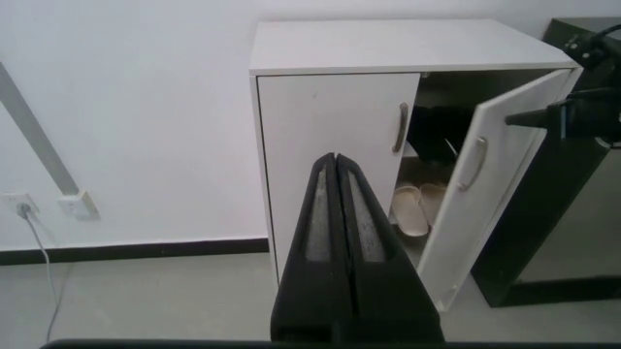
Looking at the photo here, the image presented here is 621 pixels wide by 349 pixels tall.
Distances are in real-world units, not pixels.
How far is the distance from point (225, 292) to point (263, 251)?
0.165 meters

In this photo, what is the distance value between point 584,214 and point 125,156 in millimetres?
1029

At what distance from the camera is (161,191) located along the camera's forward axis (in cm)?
84.6

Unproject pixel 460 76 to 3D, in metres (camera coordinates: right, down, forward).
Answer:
(0.339, -0.229, 0.716)

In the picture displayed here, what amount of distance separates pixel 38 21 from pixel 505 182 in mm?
888

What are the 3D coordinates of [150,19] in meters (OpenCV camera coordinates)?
(-0.295, -0.294, 0.592)

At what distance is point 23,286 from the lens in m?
0.935

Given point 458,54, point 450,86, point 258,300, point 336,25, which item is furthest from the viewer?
point 258,300

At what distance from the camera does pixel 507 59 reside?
43.9 centimetres

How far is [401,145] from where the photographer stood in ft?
1.630

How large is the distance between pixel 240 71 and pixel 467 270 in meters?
0.678

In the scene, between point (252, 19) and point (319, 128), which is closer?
point (319, 128)

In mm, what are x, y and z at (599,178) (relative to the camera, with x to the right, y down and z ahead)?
(536, 2, 590)

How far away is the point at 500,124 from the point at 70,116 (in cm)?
82.5

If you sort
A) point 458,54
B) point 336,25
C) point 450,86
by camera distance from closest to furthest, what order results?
point 458,54
point 336,25
point 450,86

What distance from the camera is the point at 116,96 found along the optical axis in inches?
26.59

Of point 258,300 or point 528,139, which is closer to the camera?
point 528,139

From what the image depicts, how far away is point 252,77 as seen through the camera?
404 mm

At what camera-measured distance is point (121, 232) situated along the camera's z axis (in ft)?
3.056

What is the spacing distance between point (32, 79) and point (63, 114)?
3.26 inches

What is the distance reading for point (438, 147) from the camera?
0.601m

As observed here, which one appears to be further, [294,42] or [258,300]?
[258,300]

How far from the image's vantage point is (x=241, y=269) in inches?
38.66
